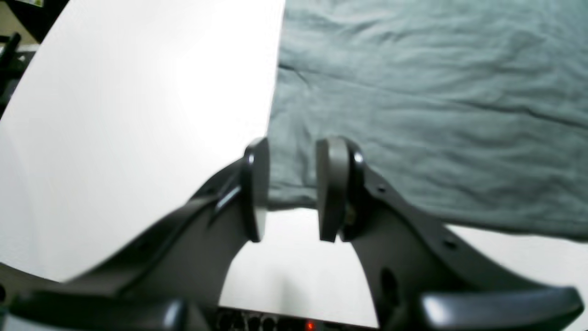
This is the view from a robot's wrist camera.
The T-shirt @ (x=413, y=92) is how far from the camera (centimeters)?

21.6

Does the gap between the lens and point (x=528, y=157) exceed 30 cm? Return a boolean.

false

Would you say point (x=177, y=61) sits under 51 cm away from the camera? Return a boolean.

true

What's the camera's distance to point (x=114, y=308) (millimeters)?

40

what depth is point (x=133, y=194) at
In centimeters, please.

18.7

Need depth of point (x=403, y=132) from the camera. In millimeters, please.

203

